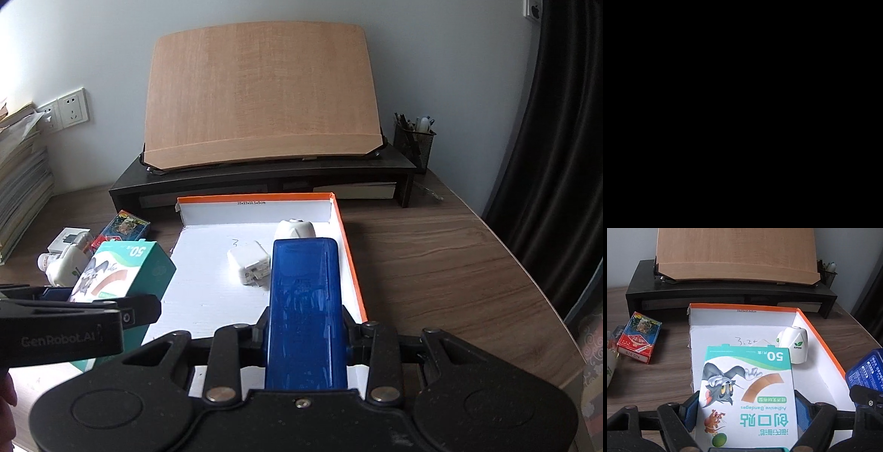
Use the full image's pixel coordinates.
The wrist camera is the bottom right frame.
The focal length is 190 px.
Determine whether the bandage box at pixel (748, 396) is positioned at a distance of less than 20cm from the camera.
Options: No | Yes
Yes
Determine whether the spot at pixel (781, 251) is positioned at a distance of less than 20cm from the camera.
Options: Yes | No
No
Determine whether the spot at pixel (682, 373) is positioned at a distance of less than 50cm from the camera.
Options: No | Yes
Yes
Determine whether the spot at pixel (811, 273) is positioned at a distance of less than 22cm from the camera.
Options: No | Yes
No
